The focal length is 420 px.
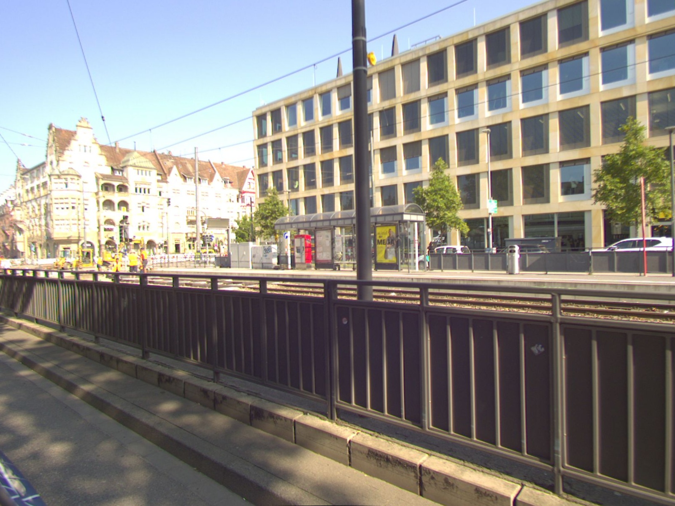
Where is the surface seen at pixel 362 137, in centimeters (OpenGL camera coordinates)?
(17, 76, -287)

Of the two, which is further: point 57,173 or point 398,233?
point 57,173

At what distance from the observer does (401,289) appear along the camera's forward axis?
1492 cm

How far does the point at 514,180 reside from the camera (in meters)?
33.9

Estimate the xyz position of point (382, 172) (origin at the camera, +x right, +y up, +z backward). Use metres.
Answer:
(4.59, 7.91, -42.72)

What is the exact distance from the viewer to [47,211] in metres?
77.6

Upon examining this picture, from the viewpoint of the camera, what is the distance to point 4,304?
8.86 m

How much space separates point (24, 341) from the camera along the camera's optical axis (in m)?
6.70

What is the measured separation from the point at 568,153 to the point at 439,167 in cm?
947

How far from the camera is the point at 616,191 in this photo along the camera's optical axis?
898 inches

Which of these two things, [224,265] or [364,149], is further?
[224,265]

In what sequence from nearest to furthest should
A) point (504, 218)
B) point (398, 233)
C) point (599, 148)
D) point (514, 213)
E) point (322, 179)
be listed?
point (398, 233) < point (599, 148) < point (514, 213) < point (504, 218) < point (322, 179)

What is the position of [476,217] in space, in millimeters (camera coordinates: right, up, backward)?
(11786, 2934, -35894)

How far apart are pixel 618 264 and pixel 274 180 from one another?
142 feet

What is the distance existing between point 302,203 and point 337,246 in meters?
27.8

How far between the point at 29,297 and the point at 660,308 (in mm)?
13008

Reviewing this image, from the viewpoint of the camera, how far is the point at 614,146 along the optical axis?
29468mm

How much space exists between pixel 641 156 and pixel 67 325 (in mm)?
27048

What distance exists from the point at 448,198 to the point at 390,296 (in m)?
19.9

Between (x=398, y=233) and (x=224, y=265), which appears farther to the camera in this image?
(x=224, y=265)

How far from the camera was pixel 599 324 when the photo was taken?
24.9 ft

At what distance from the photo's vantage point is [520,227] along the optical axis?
33.6m

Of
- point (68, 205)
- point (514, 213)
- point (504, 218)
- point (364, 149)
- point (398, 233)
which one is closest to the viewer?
point (364, 149)
